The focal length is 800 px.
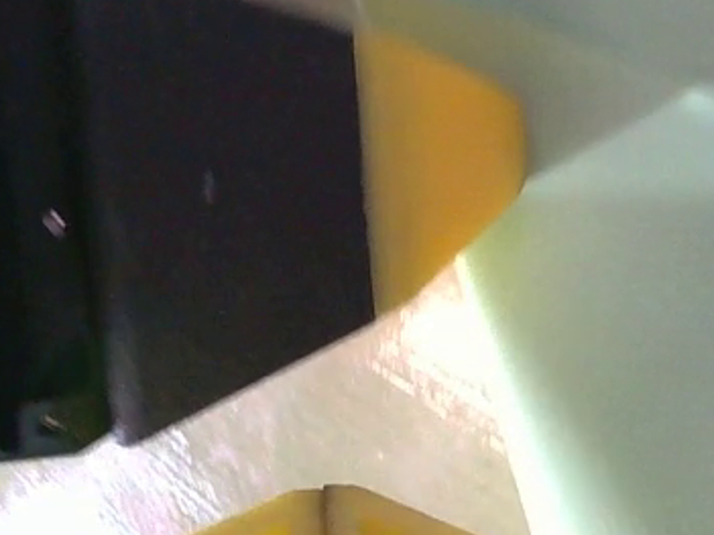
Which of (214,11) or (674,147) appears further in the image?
(674,147)

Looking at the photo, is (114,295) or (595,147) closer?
(114,295)

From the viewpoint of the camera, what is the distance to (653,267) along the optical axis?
116 millimetres

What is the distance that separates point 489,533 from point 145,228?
0.289ft

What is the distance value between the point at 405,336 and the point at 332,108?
0.209ft

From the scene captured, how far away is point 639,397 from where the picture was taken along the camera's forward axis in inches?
4.76

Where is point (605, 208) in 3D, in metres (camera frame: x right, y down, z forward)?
(0.036, -0.009, 0.118)

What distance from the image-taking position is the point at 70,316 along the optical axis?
0.095m

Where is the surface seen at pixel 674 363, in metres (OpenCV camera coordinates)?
(0.045, 0.013, 0.117)

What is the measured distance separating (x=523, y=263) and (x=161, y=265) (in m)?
0.062

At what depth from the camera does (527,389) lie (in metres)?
0.132

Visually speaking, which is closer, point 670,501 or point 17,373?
point 17,373

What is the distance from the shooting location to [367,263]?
0.314ft

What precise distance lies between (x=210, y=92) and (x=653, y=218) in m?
0.065

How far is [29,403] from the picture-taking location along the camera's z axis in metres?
0.098

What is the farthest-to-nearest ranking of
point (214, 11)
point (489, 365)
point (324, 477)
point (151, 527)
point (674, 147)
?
point (151, 527) > point (324, 477) > point (489, 365) > point (674, 147) > point (214, 11)

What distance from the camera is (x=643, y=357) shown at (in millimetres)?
119

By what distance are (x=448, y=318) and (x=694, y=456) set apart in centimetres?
4.3

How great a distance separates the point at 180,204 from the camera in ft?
0.291

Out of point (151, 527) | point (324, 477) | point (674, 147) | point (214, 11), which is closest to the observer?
point (214, 11)

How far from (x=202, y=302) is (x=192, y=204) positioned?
12mm

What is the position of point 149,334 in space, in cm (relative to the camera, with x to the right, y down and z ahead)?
(-2.4, 0.8, 9.1)

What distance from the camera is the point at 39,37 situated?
0.283 ft
